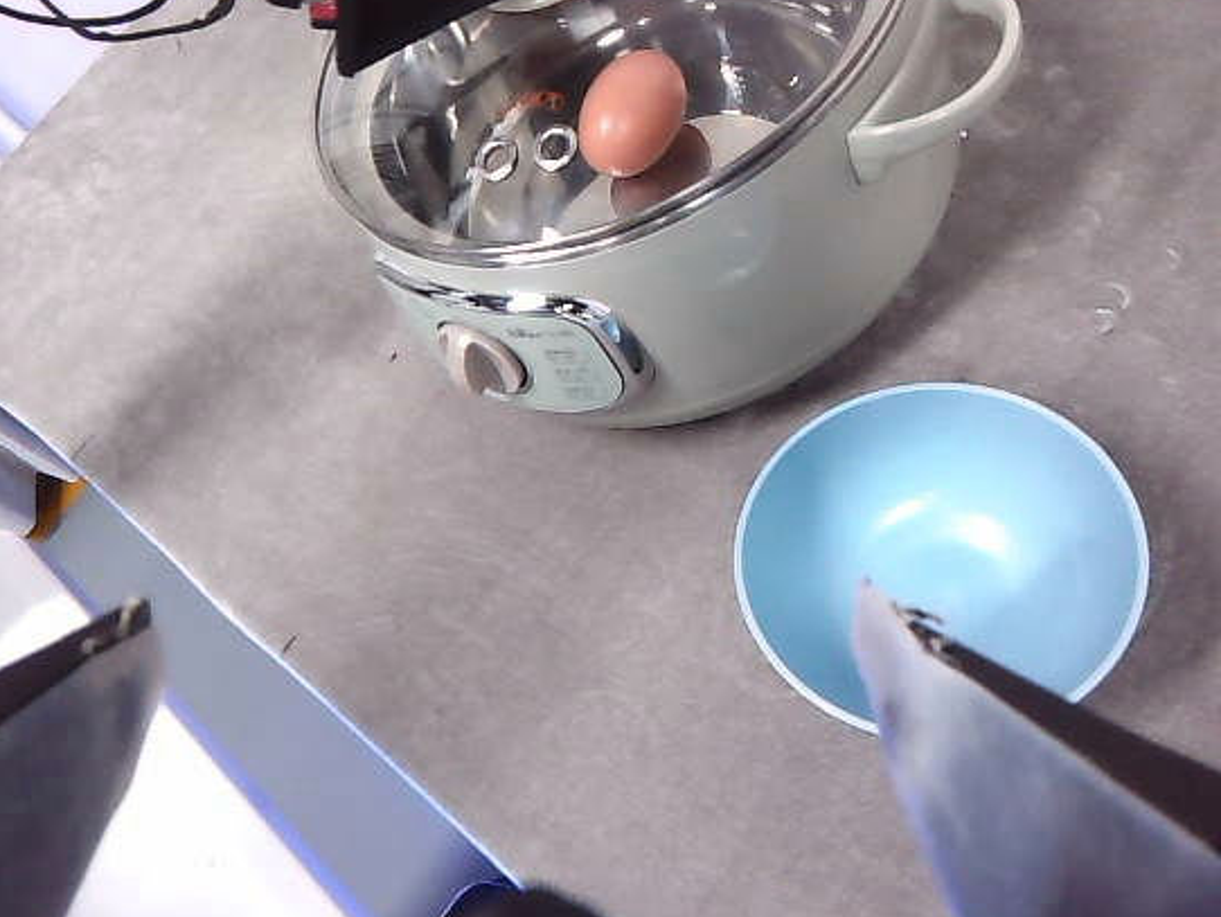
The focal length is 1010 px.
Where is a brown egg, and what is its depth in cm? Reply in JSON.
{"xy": [631, 109], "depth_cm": 42.2}
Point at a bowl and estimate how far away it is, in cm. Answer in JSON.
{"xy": [963, 496], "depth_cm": 36.1}
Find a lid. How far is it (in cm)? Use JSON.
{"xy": [451, 147], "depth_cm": 47.3}
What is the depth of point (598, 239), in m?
0.34
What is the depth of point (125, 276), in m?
0.67
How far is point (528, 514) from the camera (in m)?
0.45
